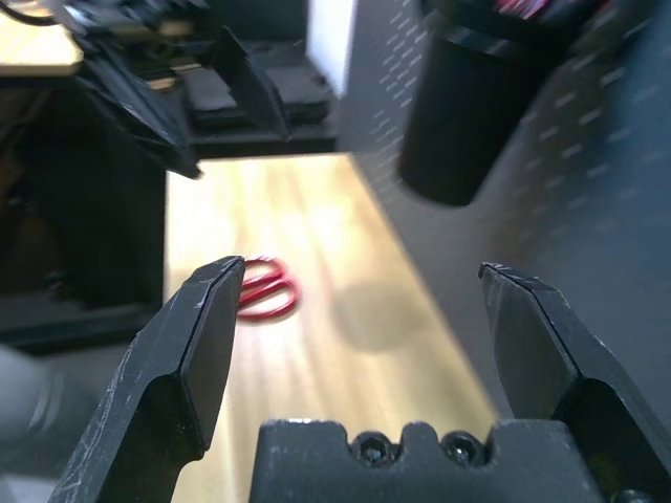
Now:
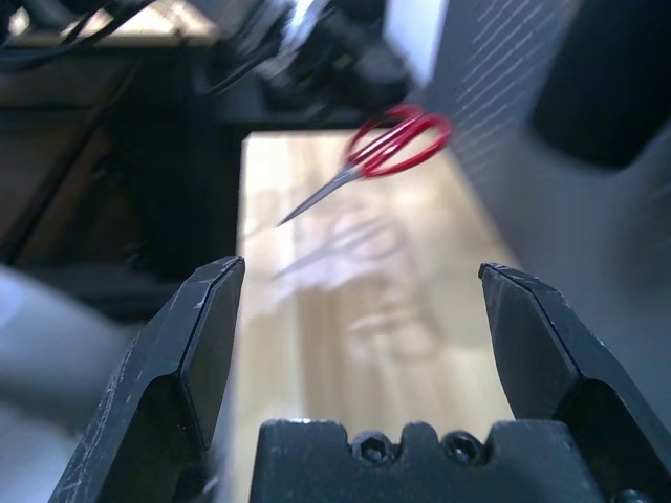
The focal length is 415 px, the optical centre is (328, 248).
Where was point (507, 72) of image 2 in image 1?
[403, 105]
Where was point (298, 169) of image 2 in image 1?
[221, 194]
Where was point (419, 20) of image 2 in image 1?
[336, 45]
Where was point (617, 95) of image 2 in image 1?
[458, 145]
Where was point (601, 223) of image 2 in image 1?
[478, 237]
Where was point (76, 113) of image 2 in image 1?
out of view
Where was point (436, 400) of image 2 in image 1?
[351, 402]
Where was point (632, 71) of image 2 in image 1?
[465, 128]
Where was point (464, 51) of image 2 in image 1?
[369, 83]
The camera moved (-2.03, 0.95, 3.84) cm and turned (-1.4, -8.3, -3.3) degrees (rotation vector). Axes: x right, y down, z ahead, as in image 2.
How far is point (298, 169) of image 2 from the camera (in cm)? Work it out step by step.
Match in image 1: (221, 194)
Lens distortion: small
Without the rotation = (221, 194) rotated by (1.4, 8.3, 3.3) degrees = (286, 181)
Shift in x = 286 - 298 = -12 px
Pixels from centre = 286 - 328 = -42 px
Depth = (focal length × move right - pixels from centre × move ahead) / shift = (415 × (-2.03) - (-42) × 3.84) / (-12) = (-842.45 - (-161.28)) / (-12) = -681.17 / (-12) = 56.8 cm
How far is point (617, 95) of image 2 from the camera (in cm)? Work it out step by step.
Match in image 1: (458, 145)
Lens distortion: small
Without the rotation = (458, 145) rotated by (1.4, 8.3, 3.3) degrees = (535, 138)
Shift in x = 535 - 617 = -82 px
Pixels from centre = 535 - 328 = 207 px
Depth = (focal length × move right - pixels from centre × move ahead) / shift = (415 × (-2.03) - 207 × 3.84) / (-82) = (-842.45 - 794.88) / (-82) = -1637.33 / (-82) = 20.0 cm
